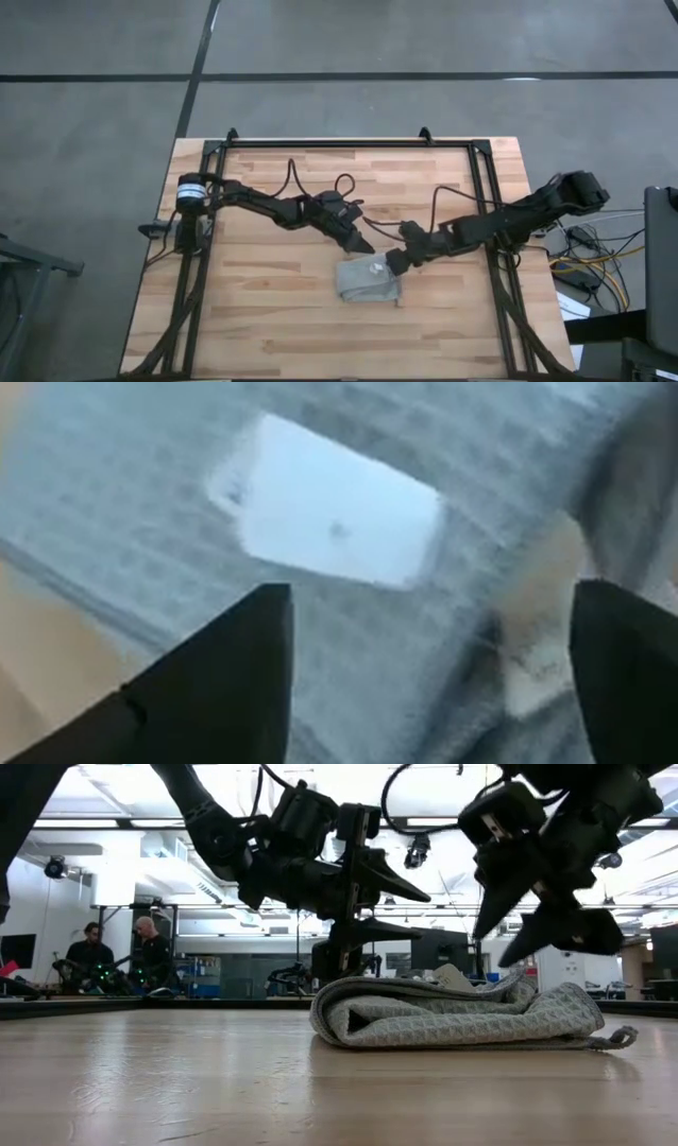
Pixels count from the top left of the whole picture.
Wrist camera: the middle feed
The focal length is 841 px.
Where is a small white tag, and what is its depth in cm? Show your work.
Location: (326, 509)
Edges: (298, 569), (353, 449)
Apparent size = √((353 - 298)² + (569 - 449)²) = 132 px
Physical size ≈ 2.3 cm
Depth = focal length · physical size / apparent size = 841 · 2.3 / 132 = 14.7 cm
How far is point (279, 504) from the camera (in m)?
0.15
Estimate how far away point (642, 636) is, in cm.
8.7
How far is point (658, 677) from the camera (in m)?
0.08
